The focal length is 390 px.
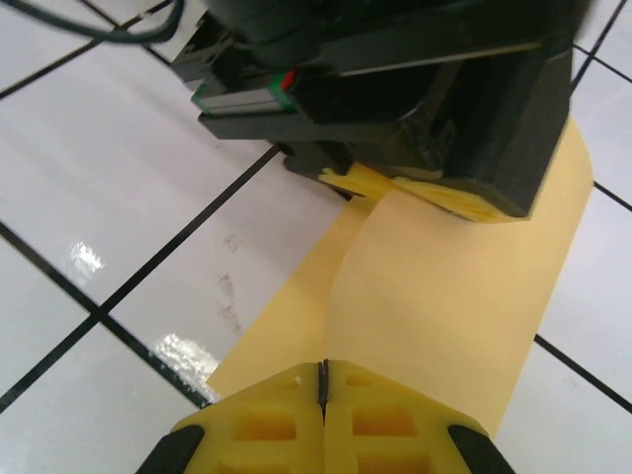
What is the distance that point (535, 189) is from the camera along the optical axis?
0.099 meters

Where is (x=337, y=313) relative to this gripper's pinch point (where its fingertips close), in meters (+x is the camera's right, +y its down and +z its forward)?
(0.006, -0.007, 0.054)

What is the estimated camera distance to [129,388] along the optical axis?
0.418ft

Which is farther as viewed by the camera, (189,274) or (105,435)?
(189,274)

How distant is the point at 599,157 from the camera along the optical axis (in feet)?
0.702

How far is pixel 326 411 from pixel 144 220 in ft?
0.377

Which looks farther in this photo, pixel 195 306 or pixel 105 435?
pixel 195 306

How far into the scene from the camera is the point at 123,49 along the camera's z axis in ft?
0.603

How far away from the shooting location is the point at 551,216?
0.184 metres

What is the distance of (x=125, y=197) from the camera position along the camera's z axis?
0.154 m

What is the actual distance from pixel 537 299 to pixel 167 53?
20.5 cm

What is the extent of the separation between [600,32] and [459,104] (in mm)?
276

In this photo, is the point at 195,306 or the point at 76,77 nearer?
the point at 195,306

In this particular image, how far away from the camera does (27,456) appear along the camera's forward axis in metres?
0.115

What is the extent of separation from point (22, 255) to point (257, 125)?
10.7 centimetres

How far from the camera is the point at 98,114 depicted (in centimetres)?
16.7

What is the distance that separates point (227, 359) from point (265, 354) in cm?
1.3

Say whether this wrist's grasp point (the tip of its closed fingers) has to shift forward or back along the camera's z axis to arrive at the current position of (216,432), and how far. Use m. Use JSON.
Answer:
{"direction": "back", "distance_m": 0.032}

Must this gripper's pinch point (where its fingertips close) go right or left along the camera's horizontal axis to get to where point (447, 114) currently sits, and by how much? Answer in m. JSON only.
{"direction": "right", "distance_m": 0.023}

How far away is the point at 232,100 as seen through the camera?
0.294 feet

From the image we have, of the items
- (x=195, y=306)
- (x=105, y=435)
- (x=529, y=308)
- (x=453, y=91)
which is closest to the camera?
(x=453, y=91)

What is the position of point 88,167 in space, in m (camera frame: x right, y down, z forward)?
(-0.092, -0.030, 0.156)

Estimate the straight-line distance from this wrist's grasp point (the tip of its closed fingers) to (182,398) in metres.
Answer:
0.061

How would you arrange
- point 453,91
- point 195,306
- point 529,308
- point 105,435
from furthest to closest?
point 529,308
point 195,306
point 105,435
point 453,91

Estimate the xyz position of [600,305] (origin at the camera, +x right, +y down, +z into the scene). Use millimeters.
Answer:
(129, 29, 174)

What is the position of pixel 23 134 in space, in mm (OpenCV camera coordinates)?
(-119, -43, 157)
